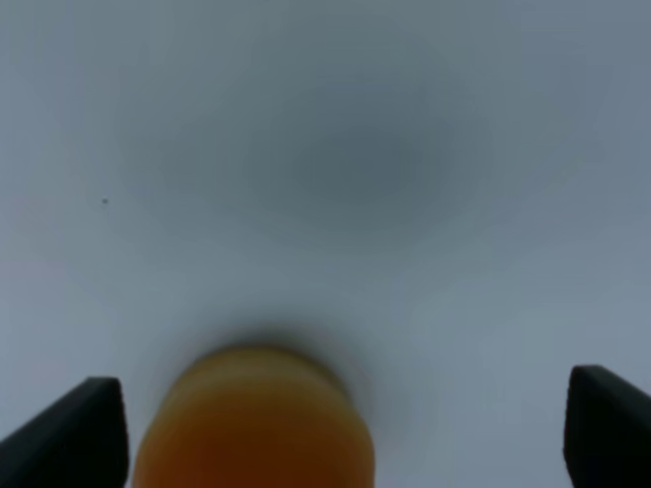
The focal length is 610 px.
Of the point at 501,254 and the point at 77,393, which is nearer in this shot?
the point at 77,393

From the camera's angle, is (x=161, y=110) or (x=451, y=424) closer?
(x=161, y=110)

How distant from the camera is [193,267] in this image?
0.557 ft

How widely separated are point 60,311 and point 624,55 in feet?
0.536

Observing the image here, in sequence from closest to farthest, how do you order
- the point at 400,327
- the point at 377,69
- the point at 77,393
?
1. the point at 77,393
2. the point at 377,69
3. the point at 400,327

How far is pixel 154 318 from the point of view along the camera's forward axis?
0.175 meters

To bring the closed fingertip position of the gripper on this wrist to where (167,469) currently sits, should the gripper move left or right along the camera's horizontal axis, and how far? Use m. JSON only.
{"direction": "left", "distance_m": 0.044}

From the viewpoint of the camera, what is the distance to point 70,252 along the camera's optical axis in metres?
0.167

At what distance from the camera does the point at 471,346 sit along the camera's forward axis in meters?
0.183

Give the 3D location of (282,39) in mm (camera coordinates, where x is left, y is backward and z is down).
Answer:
(10, -149, -51)

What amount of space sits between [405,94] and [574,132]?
0.046 meters

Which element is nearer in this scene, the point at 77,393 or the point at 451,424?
the point at 77,393

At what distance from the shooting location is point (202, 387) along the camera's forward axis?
0.548 feet

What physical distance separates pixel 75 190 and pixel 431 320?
104 millimetres

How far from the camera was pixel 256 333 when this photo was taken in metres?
0.178

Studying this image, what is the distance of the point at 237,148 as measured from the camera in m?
0.158

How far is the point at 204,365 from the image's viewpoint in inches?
6.98

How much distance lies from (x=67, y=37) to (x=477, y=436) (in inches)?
6.38

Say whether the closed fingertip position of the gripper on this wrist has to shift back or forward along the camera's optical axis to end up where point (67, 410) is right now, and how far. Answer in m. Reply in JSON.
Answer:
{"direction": "back", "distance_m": 0.019}

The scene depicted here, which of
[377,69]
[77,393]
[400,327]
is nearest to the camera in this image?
[77,393]

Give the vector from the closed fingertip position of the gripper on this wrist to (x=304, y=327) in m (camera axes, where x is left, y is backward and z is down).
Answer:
(0.010, -0.058, -0.008)

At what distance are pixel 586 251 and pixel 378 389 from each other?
72 millimetres

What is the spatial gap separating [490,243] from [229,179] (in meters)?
0.074

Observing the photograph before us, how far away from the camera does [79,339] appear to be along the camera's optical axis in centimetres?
17.6

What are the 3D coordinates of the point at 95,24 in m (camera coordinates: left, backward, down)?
(0.054, -0.146, -0.053)

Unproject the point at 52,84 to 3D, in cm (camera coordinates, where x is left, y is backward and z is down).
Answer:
(6.6, -15.1, -4.0)

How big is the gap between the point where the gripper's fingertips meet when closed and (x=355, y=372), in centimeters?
6.5
